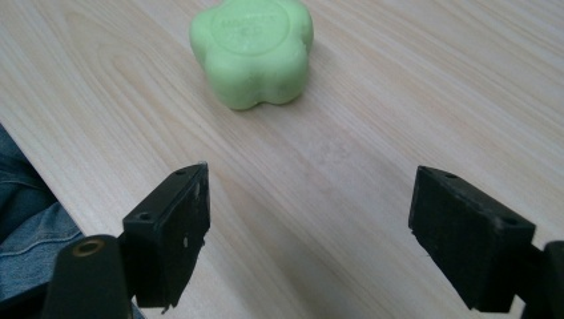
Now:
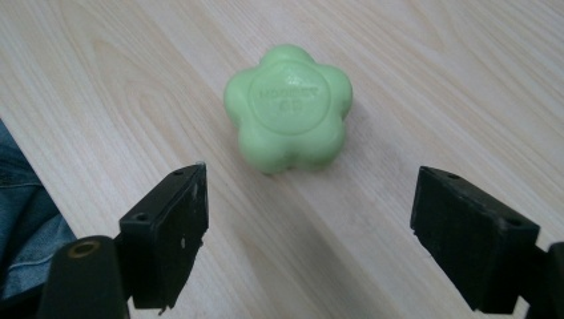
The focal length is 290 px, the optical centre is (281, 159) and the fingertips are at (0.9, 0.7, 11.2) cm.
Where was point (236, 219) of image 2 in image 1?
[211, 157]
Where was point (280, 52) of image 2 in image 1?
out of view
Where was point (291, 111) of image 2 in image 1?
[252, 36]
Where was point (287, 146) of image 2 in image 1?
[251, 66]
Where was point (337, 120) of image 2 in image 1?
[297, 42]
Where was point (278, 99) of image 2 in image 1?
[240, 27]
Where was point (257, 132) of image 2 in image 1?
[221, 56]
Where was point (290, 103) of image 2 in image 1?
[251, 29]
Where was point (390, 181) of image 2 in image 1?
[361, 110]
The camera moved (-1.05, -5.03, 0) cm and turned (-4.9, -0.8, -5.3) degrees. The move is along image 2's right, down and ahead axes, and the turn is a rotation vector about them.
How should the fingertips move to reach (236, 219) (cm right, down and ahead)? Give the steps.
Match in image 1: (211, 157)
Lens distortion: small
Without the rotation = (211, 157) rotated by (4.9, 0.8, 5.3) degrees = (217, 126)
Disparity in y = 126 - 219 = -93 px
Pixels from centre = 126 - 159 = -33 px
Depth = (focal length * move down - pixels from centre * move ahead) / disparity = (290 * (-5.03) - (-33) * 0) / (-93) = (-1458.7 - 0) / (-93) = -1458.7 / (-93) = 15.7 cm
Right of the camera = (x - centre x) * depth / focal length = (236 - 281) * 15.7 / 290 = -2.4 cm
Down from the camera = (y - centre y) * depth / focal length = (219 - 159) * 15.7 / 290 = 3.2 cm
From the fingertips = (right, down, depth) - fingertips = (-2.4, 3.2, 15.7) - (0.9, 0.7, 11.2) = (-3.3, 2.5, 4.5) cm
Would the fingertips close on that exact spot? no
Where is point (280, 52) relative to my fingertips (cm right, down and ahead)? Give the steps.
Match in image 1: out of view, so can't triangulate
Depth by eye ≈ 14.6 cm
Right of the camera = (x - centre x) * depth / focal length = (280 - 281) * 14.6 / 290 = -0.1 cm
Down from the camera = (y - centre y) * depth / focal length = (52 - 159) * 14.6 / 290 = -5.4 cm
From the fingertips = (right, down, depth) - fingertips = (-0.1, -5.4, 14.6) - (0.9, 0.7, 11.2) = (-1.0, -6.1, 3.4) cm
Would the fingertips close on that exact spot? no
